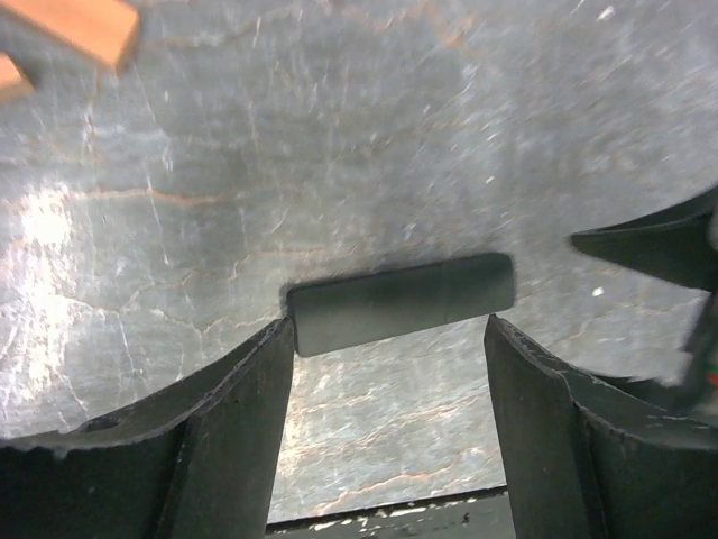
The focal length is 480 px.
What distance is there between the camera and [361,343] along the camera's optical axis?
0.289 meters

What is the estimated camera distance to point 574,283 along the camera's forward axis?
352mm

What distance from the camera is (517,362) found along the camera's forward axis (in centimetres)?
11.0

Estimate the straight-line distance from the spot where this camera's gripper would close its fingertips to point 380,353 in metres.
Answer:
0.152

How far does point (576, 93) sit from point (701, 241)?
161 millimetres

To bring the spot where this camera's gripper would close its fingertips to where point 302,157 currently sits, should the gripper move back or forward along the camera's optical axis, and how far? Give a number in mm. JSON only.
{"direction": "forward", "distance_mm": 114}

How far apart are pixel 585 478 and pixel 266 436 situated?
7.4cm

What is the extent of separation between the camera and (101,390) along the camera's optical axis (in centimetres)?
24.2

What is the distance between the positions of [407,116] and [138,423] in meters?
0.244

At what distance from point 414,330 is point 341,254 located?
0.217ft

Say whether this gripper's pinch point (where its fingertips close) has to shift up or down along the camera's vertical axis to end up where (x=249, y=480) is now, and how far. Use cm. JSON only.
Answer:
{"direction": "down", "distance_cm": 2.5}

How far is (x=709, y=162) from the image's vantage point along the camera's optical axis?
1.298 feet

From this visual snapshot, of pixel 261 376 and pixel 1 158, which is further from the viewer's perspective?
pixel 1 158

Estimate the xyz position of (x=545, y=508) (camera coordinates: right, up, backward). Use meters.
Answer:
(0.036, -0.046, -0.090)

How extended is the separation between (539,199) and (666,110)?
5.89 inches

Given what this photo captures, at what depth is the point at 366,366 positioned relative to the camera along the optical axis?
0.294m

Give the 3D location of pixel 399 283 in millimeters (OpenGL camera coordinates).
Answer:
(25, -8, -286)

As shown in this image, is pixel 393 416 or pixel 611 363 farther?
pixel 611 363

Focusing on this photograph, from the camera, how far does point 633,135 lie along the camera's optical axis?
1.167 ft

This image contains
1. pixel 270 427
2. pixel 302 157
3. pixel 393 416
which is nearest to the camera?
pixel 270 427

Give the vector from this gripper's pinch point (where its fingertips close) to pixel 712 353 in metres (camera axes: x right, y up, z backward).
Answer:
(0.112, -0.009, -0.006)

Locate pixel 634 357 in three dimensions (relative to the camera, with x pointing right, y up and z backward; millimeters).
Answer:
(233, -75, -390)

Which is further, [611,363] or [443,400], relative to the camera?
[611,363]

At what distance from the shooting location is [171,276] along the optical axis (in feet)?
0.810

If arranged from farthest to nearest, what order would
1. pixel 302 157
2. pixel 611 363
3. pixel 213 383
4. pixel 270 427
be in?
pixel 611 363 > pixel 302 157 > pixel 270 427 > pixel 213 383

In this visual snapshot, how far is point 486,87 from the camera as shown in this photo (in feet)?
0.986

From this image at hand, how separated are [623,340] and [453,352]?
6.59 inches
